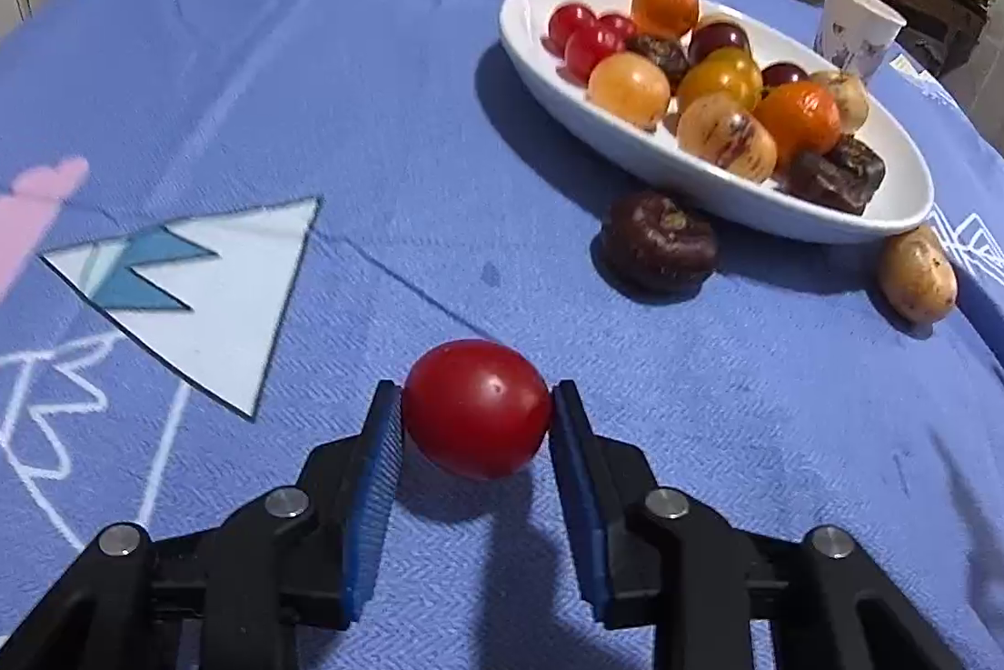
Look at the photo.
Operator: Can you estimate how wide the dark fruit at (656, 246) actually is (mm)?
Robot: 41 millimeters.
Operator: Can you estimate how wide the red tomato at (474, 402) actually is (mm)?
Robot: 31 millimeters.
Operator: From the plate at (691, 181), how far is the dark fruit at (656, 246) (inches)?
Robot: 1.2 inches.
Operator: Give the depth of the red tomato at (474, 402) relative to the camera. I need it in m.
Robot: 0.110 meters.
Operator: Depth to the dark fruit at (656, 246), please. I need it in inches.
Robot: 7.1 inches.
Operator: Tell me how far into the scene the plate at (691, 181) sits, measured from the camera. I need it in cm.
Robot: 18.9 centimeters.
